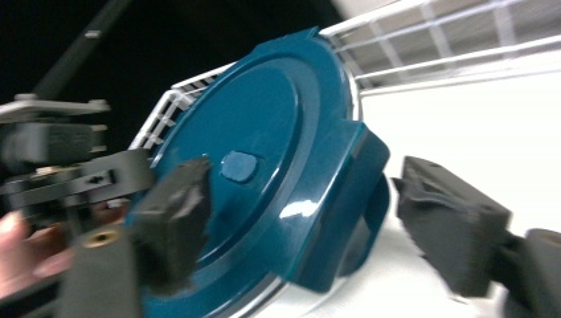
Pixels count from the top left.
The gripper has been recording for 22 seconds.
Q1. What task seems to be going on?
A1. A gripper seems to be reaching for or handling a lidded container.

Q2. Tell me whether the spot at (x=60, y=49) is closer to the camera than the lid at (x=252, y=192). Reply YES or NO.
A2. NO

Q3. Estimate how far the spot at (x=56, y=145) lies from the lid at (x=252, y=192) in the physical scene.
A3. 0.181 meters

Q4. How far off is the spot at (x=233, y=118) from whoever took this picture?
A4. 0.198 meters

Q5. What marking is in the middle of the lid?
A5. There is a small raised, rounded bump in the middle of the lid.

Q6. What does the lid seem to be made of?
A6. It seems to be made of glossy plastic.

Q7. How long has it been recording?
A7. 22 seconds

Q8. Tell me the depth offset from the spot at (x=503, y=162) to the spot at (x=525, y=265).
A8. -0.207 meters

